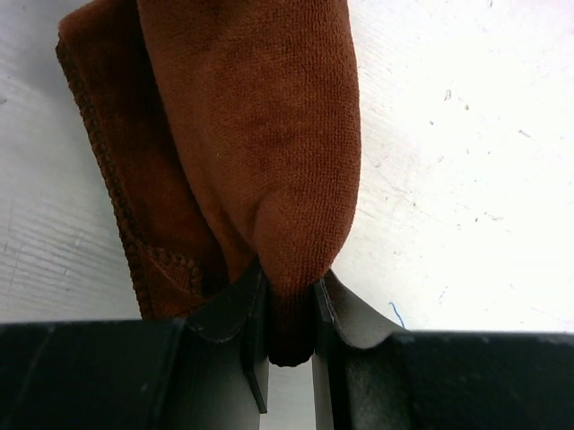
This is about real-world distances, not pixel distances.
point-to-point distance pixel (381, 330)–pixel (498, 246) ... 18.7 centimetres
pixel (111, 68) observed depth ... 14.2 centimetres
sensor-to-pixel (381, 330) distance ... 7.5 centimetres
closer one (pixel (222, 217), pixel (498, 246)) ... pixel (222, 217)
